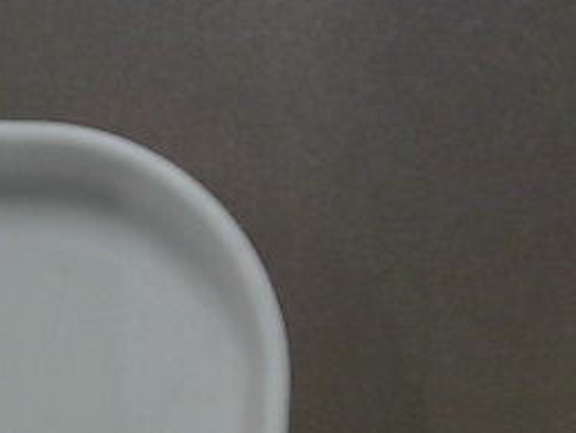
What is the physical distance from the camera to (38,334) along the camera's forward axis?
5.62 inches

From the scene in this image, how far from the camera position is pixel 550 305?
0.148 m

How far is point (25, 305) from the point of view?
143 mm

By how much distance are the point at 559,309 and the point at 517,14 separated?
0.042 metres

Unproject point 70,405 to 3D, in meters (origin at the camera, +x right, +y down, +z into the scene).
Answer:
(-0.031, 0.027, 0.143)

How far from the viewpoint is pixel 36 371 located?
0.467 feet

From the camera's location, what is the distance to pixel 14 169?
0.143 m

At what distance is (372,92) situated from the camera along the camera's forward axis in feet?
0.492

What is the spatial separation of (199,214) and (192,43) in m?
0.025

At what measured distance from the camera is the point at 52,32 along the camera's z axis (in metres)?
0.151

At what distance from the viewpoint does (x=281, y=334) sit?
0.145 meters

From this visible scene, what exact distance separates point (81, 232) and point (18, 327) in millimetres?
16

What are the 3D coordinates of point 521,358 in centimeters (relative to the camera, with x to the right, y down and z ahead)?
(3.3, 2.0, 14.8)

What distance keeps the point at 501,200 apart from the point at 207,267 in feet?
0.139

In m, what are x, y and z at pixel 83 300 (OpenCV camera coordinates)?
(-0.029, 0.012, 0.144)

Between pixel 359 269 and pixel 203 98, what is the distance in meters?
0.033

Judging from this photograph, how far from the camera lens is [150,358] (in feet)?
0.472

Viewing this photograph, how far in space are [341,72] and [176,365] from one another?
4.8cm
